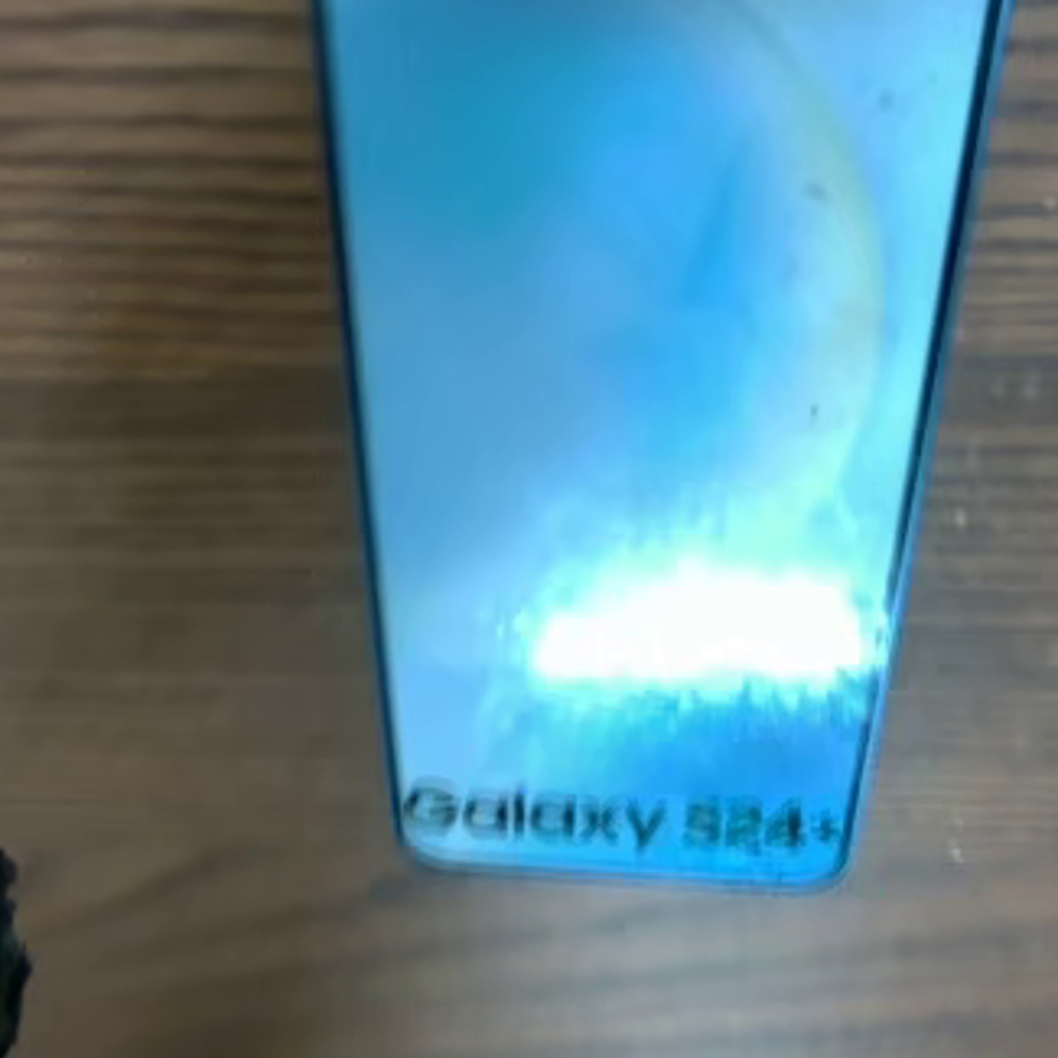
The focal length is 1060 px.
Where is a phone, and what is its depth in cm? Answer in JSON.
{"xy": [662, 141], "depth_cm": 12.0}
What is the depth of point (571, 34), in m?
0.116
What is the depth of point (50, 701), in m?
0.181
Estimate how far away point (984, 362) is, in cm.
13.8
